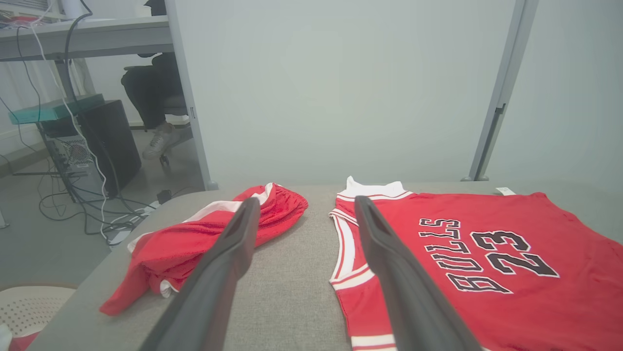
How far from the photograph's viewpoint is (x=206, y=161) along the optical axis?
2.780 ft

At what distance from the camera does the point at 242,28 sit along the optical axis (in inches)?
25.78

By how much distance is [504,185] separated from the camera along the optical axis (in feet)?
1.770

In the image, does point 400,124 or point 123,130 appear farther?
point 123,130

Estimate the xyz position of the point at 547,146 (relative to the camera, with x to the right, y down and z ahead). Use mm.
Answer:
(875, -150, 839)

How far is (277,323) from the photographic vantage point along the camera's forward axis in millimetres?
258

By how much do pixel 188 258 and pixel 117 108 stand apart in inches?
62.79

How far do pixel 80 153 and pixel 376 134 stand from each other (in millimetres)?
1390

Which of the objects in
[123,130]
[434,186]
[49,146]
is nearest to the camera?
[434,186]

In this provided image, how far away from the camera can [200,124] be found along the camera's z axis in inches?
31.03

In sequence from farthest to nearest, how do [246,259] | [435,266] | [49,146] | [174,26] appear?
[49,146], [174,26], [435,266], [246,259]

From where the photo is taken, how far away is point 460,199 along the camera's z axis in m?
0.462

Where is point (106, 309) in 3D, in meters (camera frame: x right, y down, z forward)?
(-0.221, 0.133, 0.249)

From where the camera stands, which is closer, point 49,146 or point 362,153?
point 362,153

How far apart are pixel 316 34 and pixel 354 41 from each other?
0.111 m

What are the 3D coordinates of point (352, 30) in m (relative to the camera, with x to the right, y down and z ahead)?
(0.118, -0.442, 0.664)

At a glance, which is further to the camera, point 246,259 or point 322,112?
point 322,112

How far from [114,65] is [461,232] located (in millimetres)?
3072

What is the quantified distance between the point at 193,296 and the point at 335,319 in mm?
238

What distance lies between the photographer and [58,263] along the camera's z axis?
2.995 ft

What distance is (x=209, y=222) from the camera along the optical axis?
0.321 m

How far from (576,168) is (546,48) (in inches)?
20.33

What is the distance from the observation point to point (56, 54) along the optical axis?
0.708 meters
